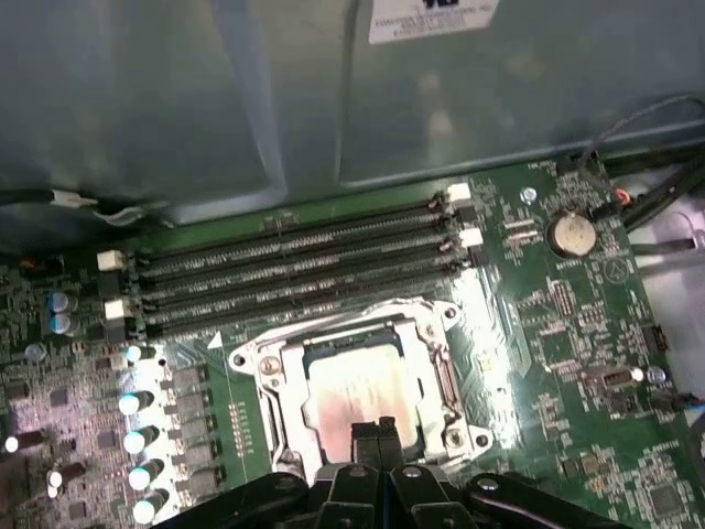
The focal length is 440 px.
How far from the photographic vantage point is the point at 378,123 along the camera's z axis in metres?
0.145

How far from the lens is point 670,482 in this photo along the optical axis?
191 mm

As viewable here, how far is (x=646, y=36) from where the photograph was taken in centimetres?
12.9

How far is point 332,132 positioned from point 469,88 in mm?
45

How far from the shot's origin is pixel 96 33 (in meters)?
0.086

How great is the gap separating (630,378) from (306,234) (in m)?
0.153

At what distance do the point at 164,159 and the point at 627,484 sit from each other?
229 millimetres

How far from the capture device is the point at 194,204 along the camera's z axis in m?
0.186

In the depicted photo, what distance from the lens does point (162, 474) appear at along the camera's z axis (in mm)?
176

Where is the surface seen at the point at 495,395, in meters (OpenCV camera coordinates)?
(0.064, 0.055, 0.192)

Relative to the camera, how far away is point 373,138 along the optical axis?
6.11 inches

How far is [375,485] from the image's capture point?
0.100 metres

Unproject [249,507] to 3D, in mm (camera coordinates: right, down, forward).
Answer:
(-22, 52, 95)

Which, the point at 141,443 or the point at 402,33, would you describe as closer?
the point at 402,33

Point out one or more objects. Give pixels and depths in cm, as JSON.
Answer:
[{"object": "cpu cover", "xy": [269, 371], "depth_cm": 18.1}]

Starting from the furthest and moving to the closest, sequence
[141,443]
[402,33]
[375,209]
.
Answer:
[375,209] > [141,443] > [402,33]

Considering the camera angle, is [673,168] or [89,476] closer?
[89,476]

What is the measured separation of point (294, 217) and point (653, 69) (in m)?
0.146
